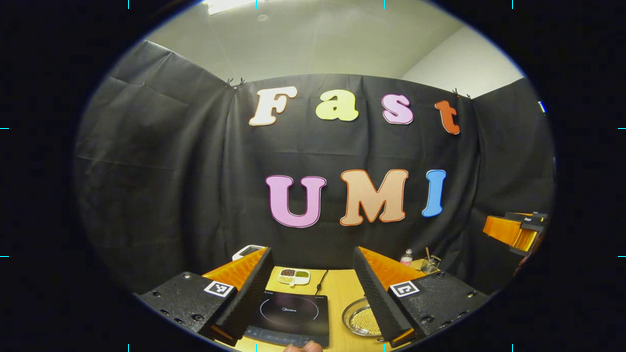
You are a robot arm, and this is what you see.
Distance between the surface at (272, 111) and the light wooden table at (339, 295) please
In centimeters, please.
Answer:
~109.6 cm
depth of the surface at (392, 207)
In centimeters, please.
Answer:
~71.5 cm
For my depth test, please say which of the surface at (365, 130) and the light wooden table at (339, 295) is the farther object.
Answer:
the surface at (365, 130)
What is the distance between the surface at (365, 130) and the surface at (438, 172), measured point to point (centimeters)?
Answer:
~46.7 cm
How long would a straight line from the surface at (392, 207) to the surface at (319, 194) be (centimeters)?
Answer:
~37.2 cm
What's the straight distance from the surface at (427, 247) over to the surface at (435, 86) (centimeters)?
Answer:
~116.3 cm
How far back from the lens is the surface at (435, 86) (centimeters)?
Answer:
~70.4 cm
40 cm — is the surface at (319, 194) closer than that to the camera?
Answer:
nope
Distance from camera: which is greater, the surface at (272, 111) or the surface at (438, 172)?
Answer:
the surface at (272, 111)
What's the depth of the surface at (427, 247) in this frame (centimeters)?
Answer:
~65.8 cm
